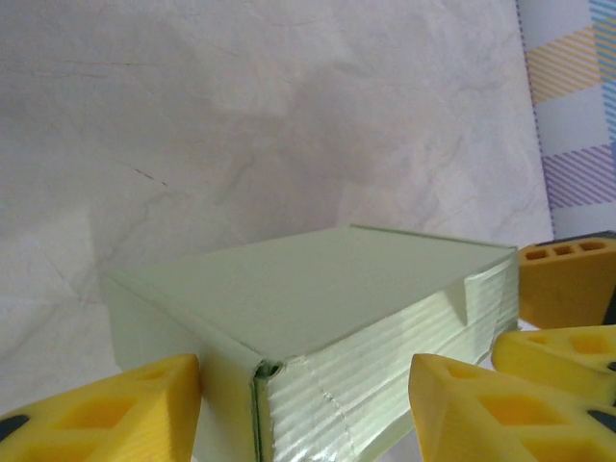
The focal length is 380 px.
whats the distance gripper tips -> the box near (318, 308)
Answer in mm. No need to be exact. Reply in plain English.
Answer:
The box near (318, 308) sits 21 millimeters from the gripper's fingertips.
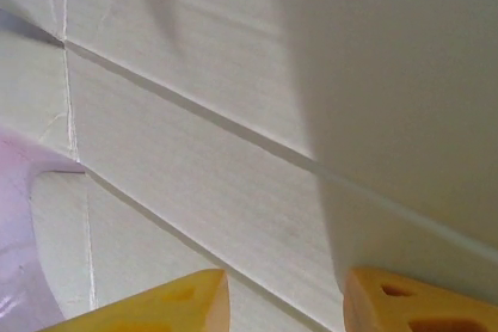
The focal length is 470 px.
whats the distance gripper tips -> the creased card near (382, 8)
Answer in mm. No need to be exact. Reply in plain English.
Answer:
The creased card near (382, 8) sits 58 millimeters from the gripper's fingertips.
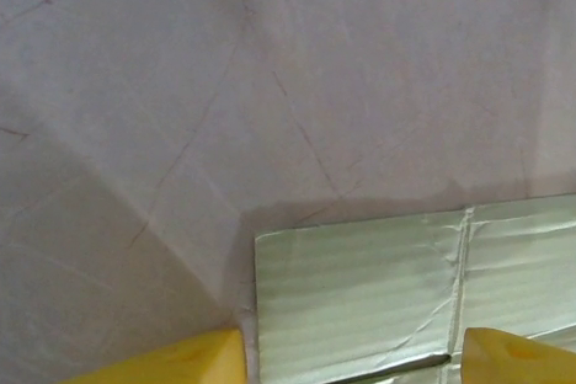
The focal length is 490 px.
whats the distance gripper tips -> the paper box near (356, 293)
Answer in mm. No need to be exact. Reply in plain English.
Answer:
The paper box near (356, 293) sits 12 millimeters from the gripper's fingertips.
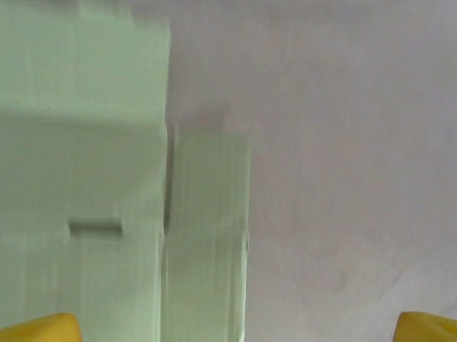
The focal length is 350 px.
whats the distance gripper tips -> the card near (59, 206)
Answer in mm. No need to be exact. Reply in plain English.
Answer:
The card near (59, 206) sits 92 millimeters from the gripper's fingertips.
